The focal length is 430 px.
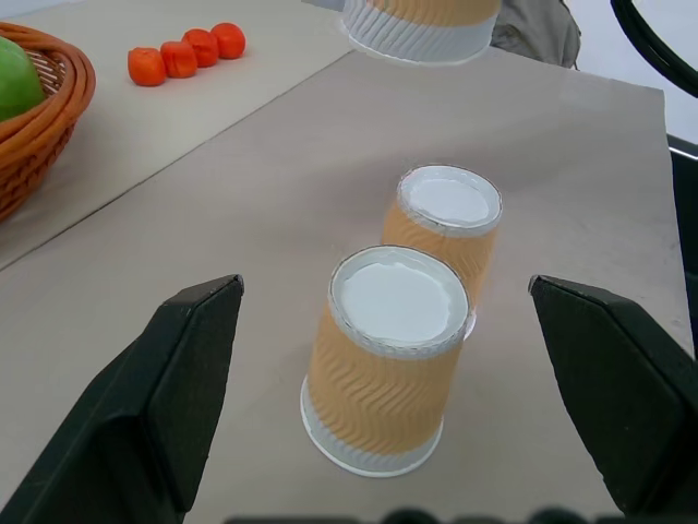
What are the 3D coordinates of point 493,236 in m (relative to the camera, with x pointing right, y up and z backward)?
(0.071, 0.013, -0.208)

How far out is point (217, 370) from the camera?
0.084 metres

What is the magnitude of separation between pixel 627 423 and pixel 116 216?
1.046 ft

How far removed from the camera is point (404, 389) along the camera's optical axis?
16.3 centimetres

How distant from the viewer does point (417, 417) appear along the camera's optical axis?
17.8 centimetres

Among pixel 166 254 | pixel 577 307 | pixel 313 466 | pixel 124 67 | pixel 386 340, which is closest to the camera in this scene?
pixel 577 307

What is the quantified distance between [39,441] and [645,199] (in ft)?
1.520

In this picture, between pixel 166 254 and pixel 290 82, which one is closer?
pixel 166 254

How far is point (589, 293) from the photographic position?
84 mm

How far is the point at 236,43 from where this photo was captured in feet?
1.673

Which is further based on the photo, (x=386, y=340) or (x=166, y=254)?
(x=166, y=254)

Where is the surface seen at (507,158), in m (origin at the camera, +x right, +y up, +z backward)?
(0.153, 0.098, -0.406)

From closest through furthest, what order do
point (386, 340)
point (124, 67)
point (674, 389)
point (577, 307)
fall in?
1. point (674, 389)
2. point (577, 307)
3. point (386, 340)
4. point (124, 67)

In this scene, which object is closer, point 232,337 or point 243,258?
point 232,337

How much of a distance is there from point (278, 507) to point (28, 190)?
27.5cm

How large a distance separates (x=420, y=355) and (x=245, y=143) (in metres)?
0.297

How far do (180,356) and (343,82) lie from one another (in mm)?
486

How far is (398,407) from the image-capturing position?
6.68 inches

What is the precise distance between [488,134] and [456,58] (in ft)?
0.690

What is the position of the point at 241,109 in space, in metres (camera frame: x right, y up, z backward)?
(-0.104, 0.154, -0.432)

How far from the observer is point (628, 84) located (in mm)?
562

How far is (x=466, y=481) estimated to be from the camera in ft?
0.645

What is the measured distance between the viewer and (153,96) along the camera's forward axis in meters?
0.435
